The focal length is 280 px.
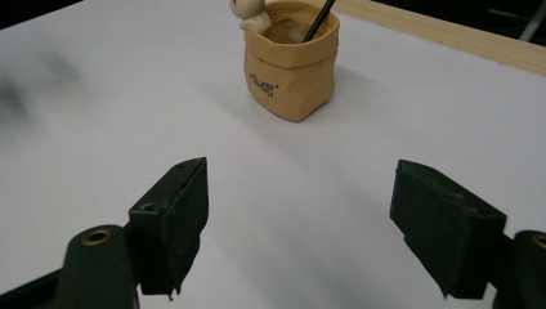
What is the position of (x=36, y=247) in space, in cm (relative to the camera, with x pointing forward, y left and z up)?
(20.4, 17.3, -6.9)

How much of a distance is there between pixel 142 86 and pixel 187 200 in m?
0.282

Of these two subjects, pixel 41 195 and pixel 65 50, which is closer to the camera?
pixel 41 195

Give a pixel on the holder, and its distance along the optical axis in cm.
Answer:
(292, 61), 20.6 cm

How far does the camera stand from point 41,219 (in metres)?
0.219

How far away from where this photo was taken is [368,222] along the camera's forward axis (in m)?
0.189

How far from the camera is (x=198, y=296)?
170mm

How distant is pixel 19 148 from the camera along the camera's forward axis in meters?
0.274

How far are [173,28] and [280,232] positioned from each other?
34.3 cm

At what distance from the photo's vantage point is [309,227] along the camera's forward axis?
19.1 cm

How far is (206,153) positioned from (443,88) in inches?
9.06

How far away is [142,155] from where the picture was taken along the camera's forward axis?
25.0 centimetres

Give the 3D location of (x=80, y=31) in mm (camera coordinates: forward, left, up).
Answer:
(426, 295, 188)

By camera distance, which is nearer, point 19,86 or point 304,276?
point 304,276

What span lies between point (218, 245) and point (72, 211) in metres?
0.126

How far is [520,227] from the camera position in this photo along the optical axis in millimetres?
177

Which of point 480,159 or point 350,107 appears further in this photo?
point 350,107

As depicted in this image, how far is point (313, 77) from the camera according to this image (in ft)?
0.733
